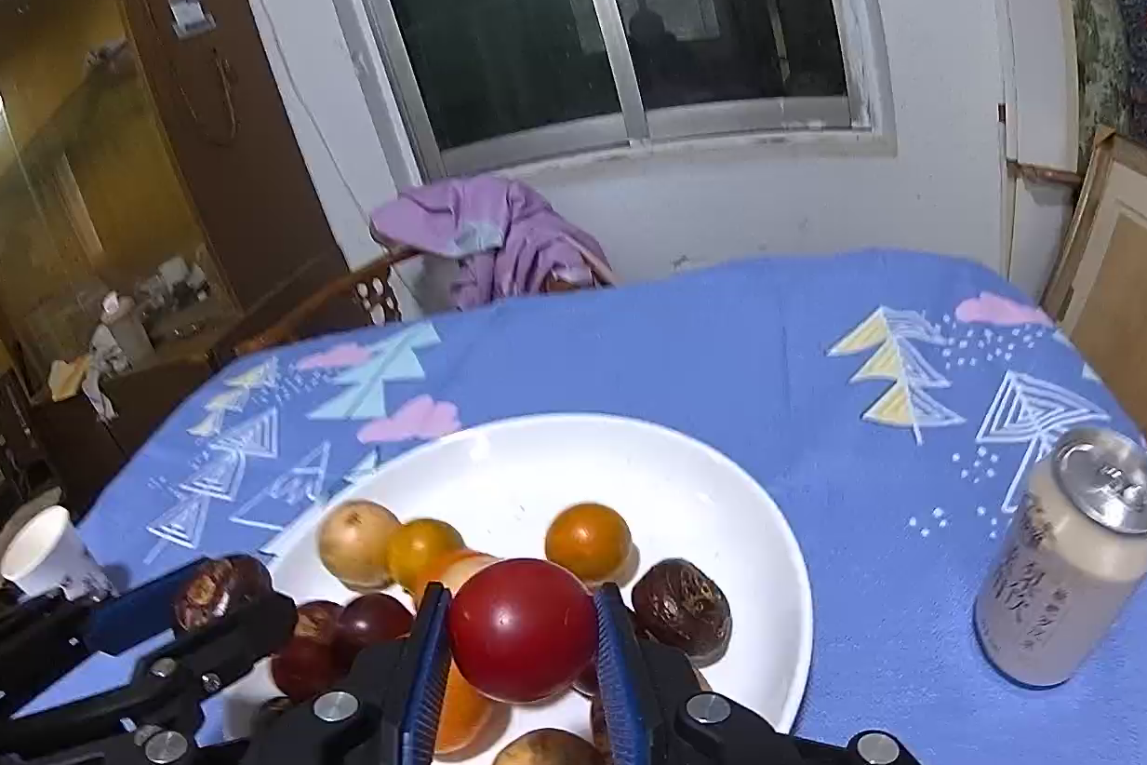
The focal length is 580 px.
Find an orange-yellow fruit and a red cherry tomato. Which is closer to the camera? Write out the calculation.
Orange-yellow fruit: at (585, 536), depth: about 23.9 cm
Red cherry tomato: at (523, 628), depth: about 10.5 cm
Comparison: 10.5 < 23.9
Closer: red cherry tomato
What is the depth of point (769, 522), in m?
0.22
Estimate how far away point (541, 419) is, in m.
0.32
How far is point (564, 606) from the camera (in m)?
0.11
